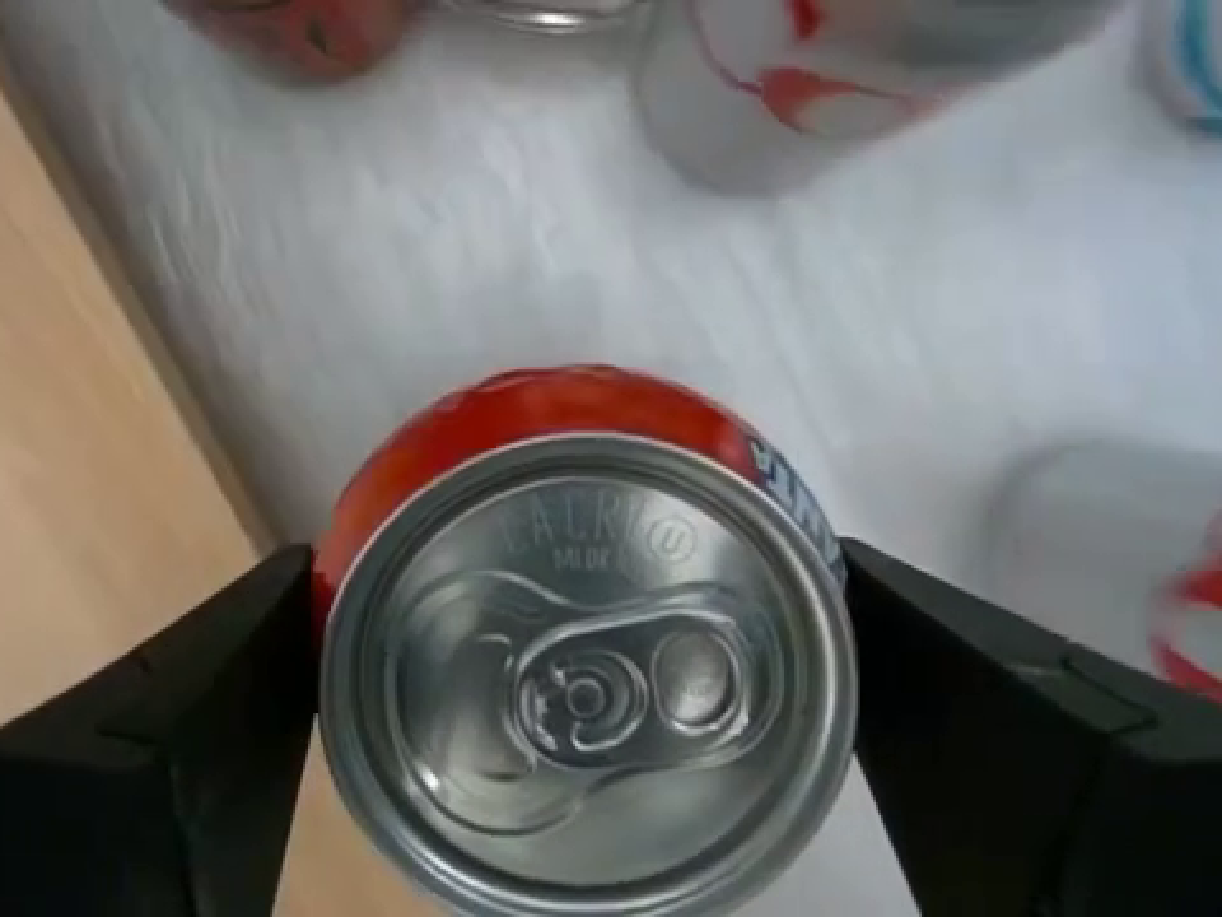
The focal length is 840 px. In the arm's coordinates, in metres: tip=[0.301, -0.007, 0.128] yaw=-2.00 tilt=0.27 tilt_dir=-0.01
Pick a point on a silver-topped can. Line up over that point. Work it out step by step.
Silver-topped can: at (586, 691)
Spot straight below the gripper: (570, 596)
Offset right in the image ≈ 0.002 m
Offset up in the image ≈ -0.001 m
Image right, in the arm's axes = (cos(yaw), sin(yaw)) = (cos(-2.00), sin(-2.00)) = (-0.416, -0.909)
Image up, in the arm's axes = (-sin(yaw), cos(yaw)) = (0.909, -0.416)
Move = offset right * image right + offset up * image up = 0.002 * (-0.416, -0.909) + (-0.001) * (0.909, -0.416) = (-0.002, -0.001) m
Goal = tip + move = (0.301, -0.007) + (-0.002, -0.001) = (0.299, -0.008) m
Length of the move = sqrt((-0.002)^2 + (-0.001)^2) = 0.002 m
Lined up before moving (within 0.02 m)? 0.002 < 0.02, so yes
